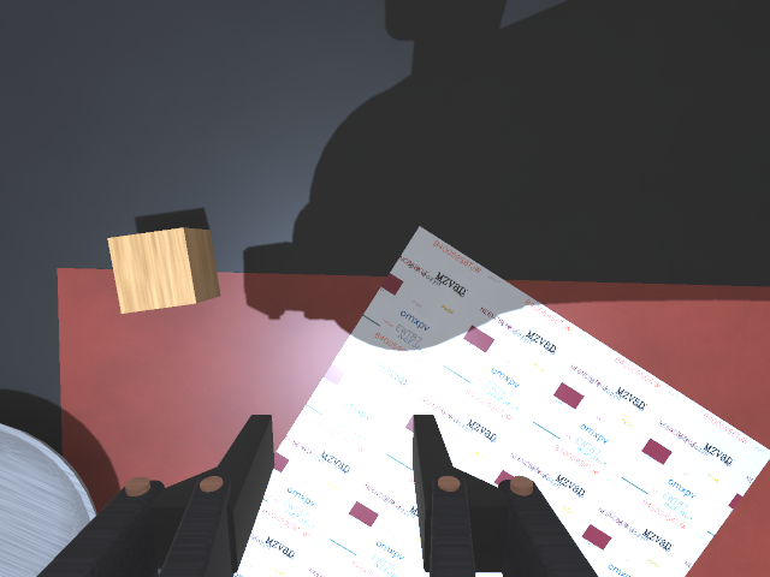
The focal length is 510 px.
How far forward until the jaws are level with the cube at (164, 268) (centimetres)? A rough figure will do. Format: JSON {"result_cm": 9}
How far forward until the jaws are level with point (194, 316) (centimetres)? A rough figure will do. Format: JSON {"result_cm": 11}
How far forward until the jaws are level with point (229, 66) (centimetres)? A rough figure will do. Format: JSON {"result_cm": 13}
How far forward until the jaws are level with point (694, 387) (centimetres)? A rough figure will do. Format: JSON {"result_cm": 10}
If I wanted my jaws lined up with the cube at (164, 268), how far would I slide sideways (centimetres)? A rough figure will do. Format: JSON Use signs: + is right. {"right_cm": -8}
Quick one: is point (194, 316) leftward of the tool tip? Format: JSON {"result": true}
